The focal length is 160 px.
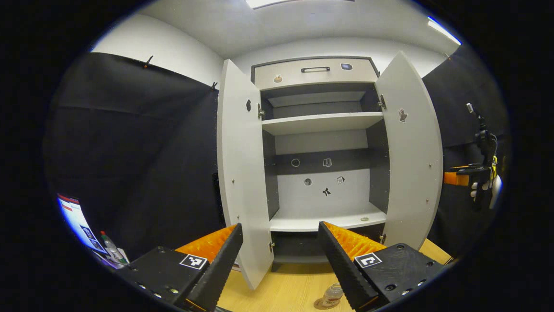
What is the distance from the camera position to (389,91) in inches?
13.65

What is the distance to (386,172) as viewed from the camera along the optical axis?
1.516 feet

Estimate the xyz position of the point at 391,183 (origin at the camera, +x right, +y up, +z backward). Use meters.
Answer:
(0.386, -0.106, -0.412)

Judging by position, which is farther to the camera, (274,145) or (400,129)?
(274,145)

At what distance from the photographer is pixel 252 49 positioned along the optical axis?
1.398 m

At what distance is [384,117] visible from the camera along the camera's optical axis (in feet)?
1.385

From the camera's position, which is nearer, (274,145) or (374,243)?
(374,243)

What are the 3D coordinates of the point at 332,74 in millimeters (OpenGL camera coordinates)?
(194, 333, -455)

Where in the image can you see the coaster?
(319,305)

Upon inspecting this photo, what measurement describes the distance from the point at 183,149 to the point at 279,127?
623 mm

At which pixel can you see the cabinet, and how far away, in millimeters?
[319, 121], 514 millimeters

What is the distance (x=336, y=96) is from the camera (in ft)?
1.934

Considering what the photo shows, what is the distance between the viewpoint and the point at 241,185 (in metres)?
0.343

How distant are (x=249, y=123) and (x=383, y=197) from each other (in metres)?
0.569

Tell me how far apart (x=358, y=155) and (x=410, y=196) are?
402 mm

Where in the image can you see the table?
(285,294)

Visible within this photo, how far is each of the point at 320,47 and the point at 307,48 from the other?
140 millimetres

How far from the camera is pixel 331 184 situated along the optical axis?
2.275ft

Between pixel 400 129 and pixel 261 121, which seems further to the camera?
pixel 261 121

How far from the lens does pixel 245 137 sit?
385 millimetres
